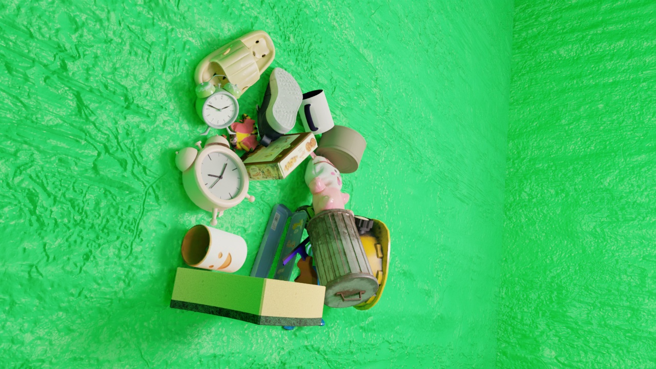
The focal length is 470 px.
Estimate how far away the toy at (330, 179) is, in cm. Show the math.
Edge pixels: (311, 152), (328, 209)
Real size parallel to the image plane ≈ 15.4 cm
Apparent size = √((328 − 311)² + (209 − 152)²) = 59 px
Depth = focal length × real size / apparent size = 470 × 15.4 / 59 = 122.7 cm
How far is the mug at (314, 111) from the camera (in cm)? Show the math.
Edge pixels: (308, 91), (321, 133)
Real size parallel to the image plane ≈ 11.3 cm
Apparent size = √((321 − 308)² + (133 − 91)²) = 44 px
Depth = focal length × real size / apparent size = 470 × 11.3 / 44 = 120.7 cm
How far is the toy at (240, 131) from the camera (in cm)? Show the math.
Edge pixels: (230, 144), (255, 121)
Real size parallel to the image plane ≈ 7.5 cm
Apparent size = √((255 − 230)² + (144 − 121)²) = 34 px
Depth = focal length × real size / apparent size = 470 × 7.5 / 34 = 103.7 cm
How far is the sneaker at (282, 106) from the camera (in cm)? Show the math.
Edge pixels: (290, 74), (265, 146)
Real size parallel to the image plane ≈ 18.0 cm
Apparent size = √((290 − 265)² + (146 − 74)²) = 76 px
Depth = focal length × real size / apparent size = 470 × 18.0 / 76 = 111.3 cm
